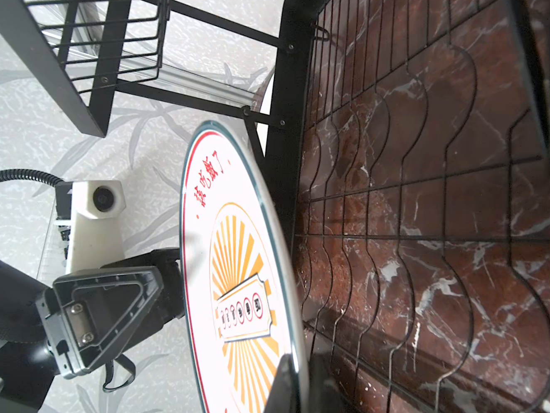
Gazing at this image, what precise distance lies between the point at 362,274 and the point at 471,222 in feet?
0.371

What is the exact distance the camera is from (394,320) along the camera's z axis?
218mm

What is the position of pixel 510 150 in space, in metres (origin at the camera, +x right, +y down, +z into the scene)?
(0.138, -0.030, 0.151)

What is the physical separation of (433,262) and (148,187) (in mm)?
715

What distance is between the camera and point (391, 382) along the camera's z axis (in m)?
0.213

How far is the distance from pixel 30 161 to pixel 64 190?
554 millimetres

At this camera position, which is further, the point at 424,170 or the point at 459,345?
the point at 424,170

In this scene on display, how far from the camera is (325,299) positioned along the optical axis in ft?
1.035

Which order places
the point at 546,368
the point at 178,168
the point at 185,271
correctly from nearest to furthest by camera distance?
the point at 546,368, the point at 185,271, the point at 178,168

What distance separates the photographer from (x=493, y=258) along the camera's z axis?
0.504ft

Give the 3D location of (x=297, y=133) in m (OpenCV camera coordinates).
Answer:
(0.029, -0.086, 0.358)

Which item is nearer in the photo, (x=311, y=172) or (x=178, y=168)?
(x=311, y=172)

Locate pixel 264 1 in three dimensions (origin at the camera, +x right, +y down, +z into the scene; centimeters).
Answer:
(-1.7, -35.1, 51.7)

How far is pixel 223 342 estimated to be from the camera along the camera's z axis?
18.5 cm

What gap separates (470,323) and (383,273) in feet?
0.263

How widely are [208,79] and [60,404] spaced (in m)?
0.801

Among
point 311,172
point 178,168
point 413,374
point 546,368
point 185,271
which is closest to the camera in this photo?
point 546,368

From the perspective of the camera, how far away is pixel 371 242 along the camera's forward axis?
0.838 feet

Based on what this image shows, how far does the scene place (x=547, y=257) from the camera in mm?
130

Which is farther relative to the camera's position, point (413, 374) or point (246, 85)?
point (246, 85)

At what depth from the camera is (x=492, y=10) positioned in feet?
0.562

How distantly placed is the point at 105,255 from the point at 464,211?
0.961 ft

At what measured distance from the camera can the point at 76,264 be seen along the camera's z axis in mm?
248
